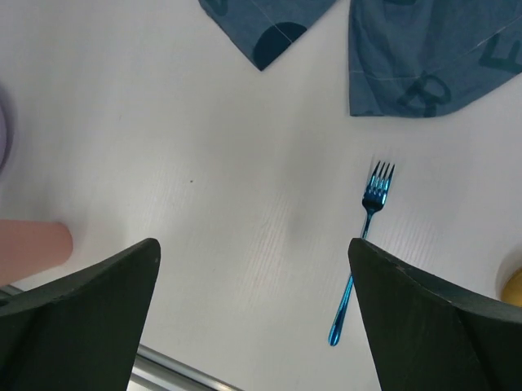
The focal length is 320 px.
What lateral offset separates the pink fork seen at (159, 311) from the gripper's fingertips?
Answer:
Not visible
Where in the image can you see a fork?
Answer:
(375, 196)
